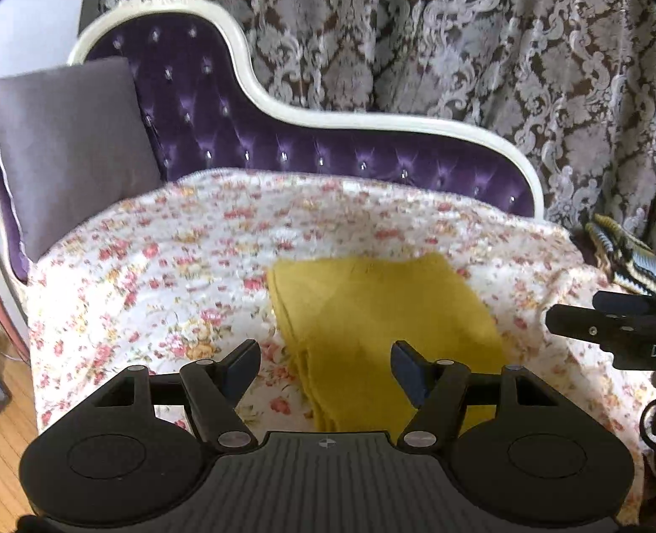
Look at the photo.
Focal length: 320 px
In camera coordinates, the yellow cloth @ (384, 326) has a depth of 26.2 centimeters.
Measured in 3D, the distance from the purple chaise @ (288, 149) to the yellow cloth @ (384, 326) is 57.3 centimeters.
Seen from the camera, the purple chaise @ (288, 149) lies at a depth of 70.9 centimeters.
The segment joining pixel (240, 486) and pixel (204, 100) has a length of 79.6 centimeters.
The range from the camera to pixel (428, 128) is 66.4 centimeters.
